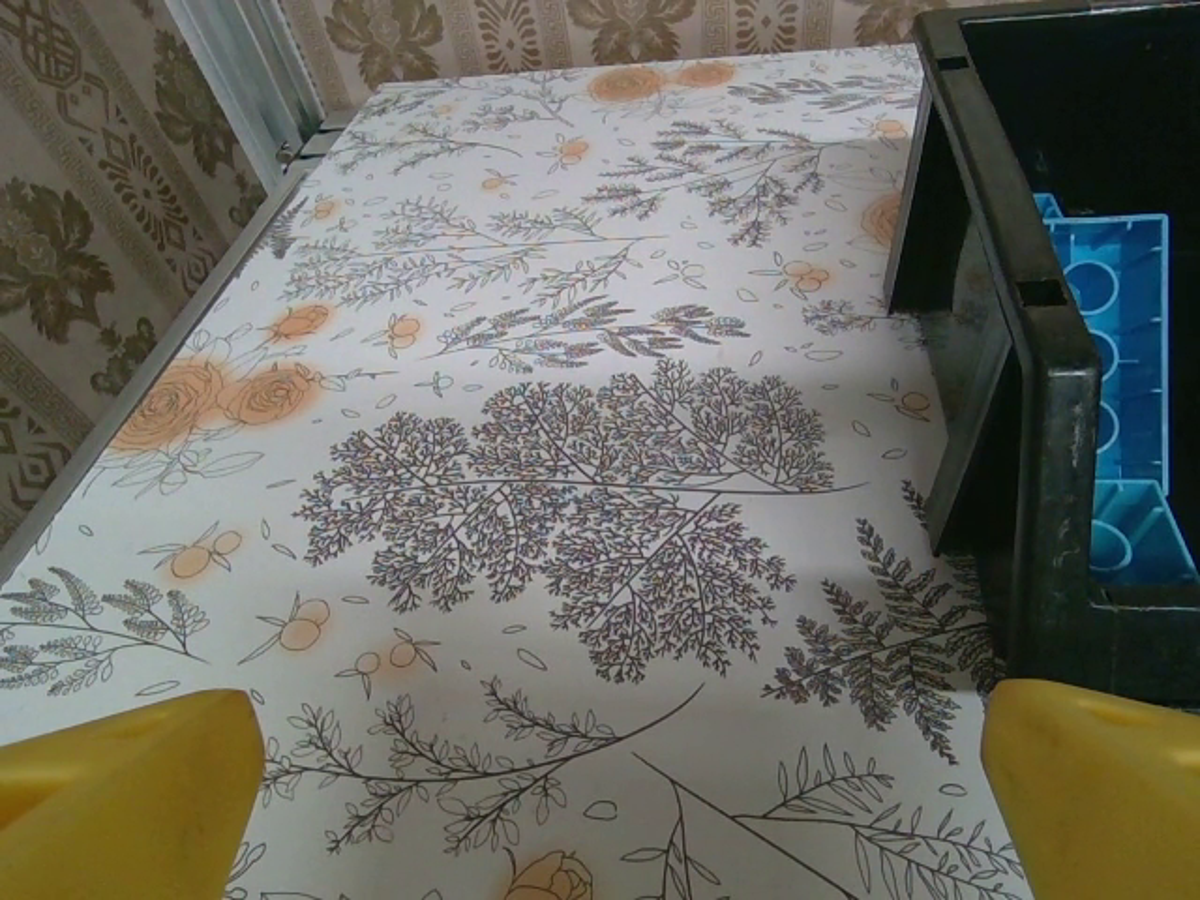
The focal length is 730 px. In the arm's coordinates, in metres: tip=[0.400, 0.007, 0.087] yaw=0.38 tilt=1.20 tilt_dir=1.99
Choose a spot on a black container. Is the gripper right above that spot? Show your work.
Black container: pixel (1052, 434)
Where the gripper would land: (662, 862)
Offset right in the image ≈ 0.071 m
Offset up in the image ≈ 0.044 m
Image right, in the arm's axes = (cos(yaw), sin(yaw)) = (cos(0.38), sin(0.38)) = (0.929, 0.371)
Image up, in the arm's axes = (-sin(yaw), cos(yaw)) = (-0.371, 0.929)
Move = offset right × image right + offset up × image up = 0.071 × (0.929, 0.371) + 0.044 × (-0.371, 0.929) = (0.050, 0.067) m
Goal = tip + move = (0.400, 0.007) + (0.050, 0.067) = (0.450, 0.074) m
Distance to move = √(0.050² + 0.067²) = 0.084 m
Lined up (within 0.02 m)? 0.084 ≥ 0.02, so no
